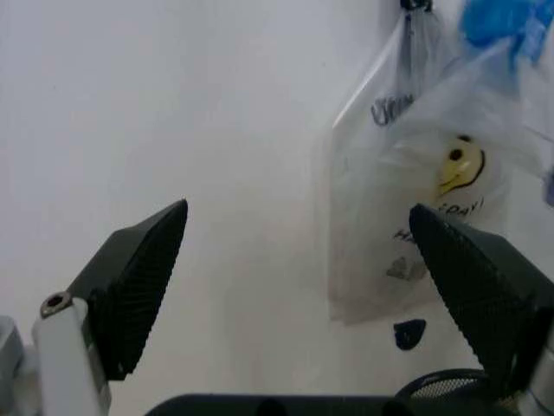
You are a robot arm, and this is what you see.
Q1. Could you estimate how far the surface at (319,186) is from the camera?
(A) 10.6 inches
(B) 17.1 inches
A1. (B) 17.1 inches

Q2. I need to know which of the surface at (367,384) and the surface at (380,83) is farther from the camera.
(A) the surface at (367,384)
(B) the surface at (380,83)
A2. (A) the surface at (367,384)

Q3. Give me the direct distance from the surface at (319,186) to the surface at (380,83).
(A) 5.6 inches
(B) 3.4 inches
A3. (A) 5.6 inches

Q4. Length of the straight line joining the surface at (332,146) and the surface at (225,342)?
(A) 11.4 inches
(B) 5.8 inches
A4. (A) 11.4 inches

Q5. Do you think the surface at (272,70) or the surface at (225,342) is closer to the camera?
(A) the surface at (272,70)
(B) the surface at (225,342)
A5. (A) the surface at (272,70)

